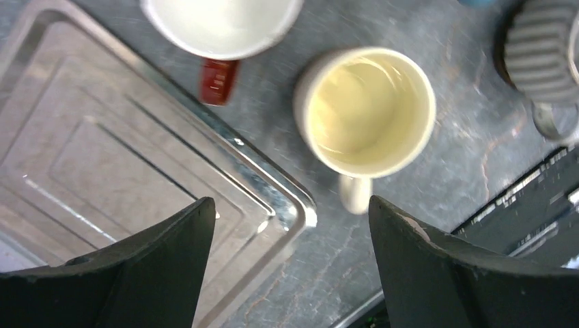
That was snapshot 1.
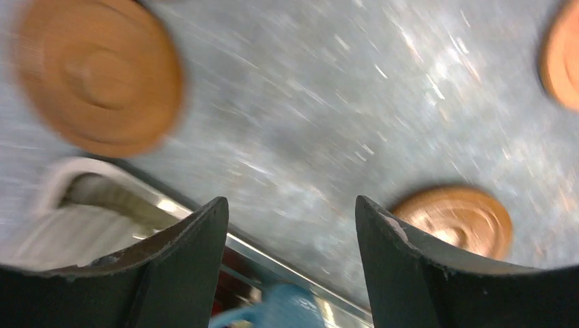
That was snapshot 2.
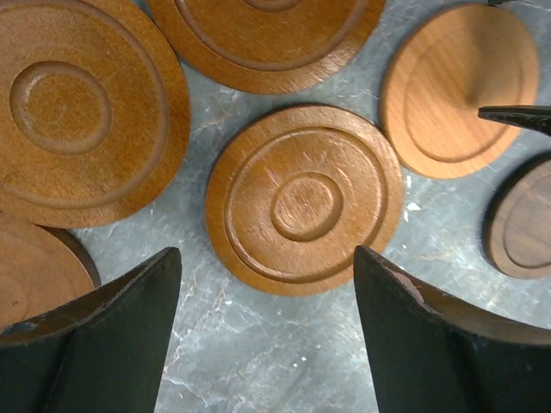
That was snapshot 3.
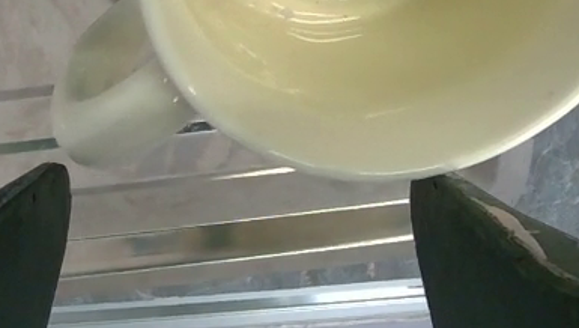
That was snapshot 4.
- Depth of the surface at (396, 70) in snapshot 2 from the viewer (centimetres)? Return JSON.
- {"value_cm": 19.2}
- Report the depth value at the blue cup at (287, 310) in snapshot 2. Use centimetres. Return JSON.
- {"value_cm": 23.4}
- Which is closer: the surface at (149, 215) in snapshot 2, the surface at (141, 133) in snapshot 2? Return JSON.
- {"value": "surface at (141, 133) in snapshot 2"}
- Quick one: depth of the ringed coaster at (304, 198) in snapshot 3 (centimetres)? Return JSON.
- {"value_cm": 20.5}
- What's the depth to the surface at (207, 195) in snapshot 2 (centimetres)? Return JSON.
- {"value_cm": 23.2}
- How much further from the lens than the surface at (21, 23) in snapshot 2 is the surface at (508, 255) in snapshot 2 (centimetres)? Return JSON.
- {"value_cm": 8.2}
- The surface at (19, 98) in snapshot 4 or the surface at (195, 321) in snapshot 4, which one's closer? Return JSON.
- {"value": "surface at (19, 98) in snapshot 4"}
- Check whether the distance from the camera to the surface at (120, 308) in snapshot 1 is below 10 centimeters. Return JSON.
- {"value": true}
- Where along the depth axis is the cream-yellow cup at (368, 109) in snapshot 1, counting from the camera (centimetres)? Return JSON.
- {"value_cm": 28.8}
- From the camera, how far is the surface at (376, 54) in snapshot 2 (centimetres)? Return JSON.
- {"value_cm": 18.8}
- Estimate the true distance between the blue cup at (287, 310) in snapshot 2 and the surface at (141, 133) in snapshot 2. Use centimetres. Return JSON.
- {"value_cm": 17.3}
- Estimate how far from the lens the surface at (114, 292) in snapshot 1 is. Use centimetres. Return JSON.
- {"value_cm": 6.5}
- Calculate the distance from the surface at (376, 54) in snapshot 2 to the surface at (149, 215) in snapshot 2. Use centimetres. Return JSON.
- {"value_cm": 20.9}
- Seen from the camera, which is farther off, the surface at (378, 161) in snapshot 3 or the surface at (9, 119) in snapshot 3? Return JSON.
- {"value": "surface at (378, 161) in snapshot 3"}
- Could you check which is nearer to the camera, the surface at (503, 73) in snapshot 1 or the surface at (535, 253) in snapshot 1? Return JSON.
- {"value": "surface at (503, 73) in snapshot 1"}
